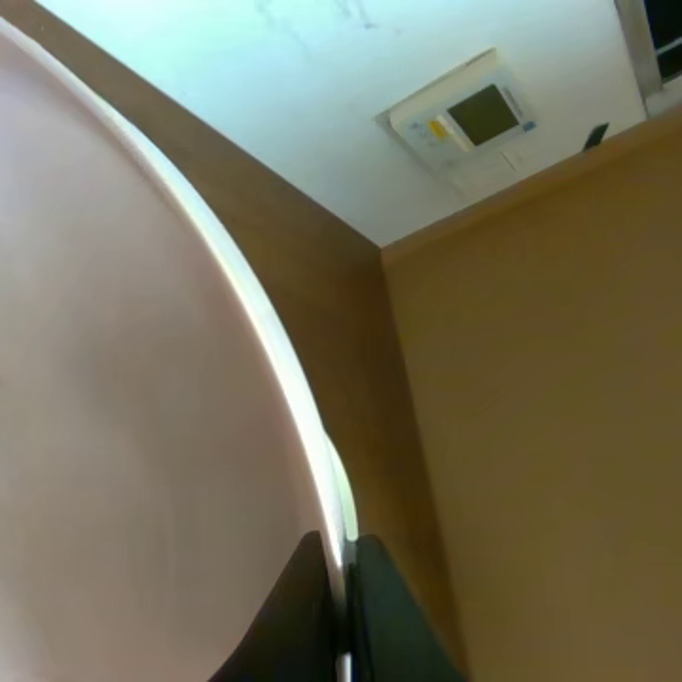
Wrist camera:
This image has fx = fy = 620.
**Question:** What depth does the camera see the small panel at (468, 120) at? Roughly is fine.
**Answer:** 64 cm

**Question:** The small panel at (468, 120) width? Roughly is fine.
**Answer:** 12 cm

